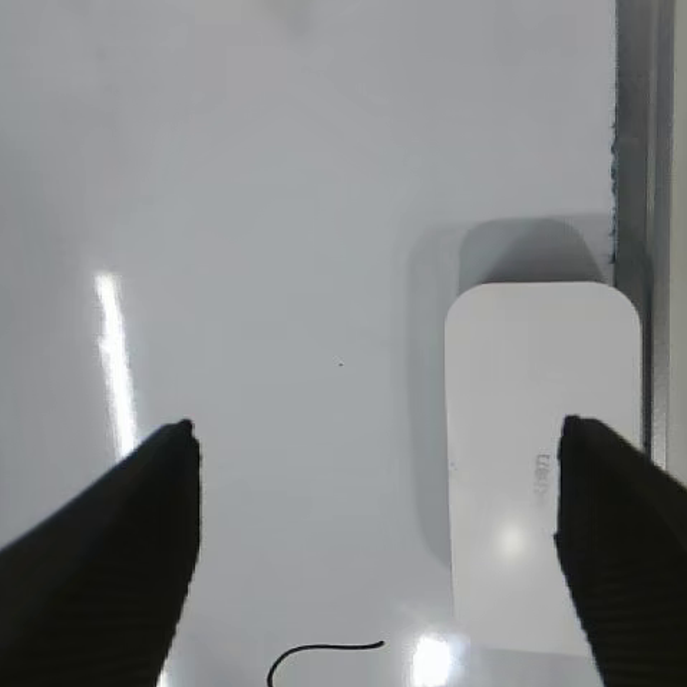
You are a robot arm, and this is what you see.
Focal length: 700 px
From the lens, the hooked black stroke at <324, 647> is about three hundred millimetres away.
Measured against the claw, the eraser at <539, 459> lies right.
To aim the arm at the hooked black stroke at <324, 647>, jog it twenty millimetres left and one hundred seventy-eight millimetres down.
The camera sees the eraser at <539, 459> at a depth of two hundred thirty-nine millimetres.
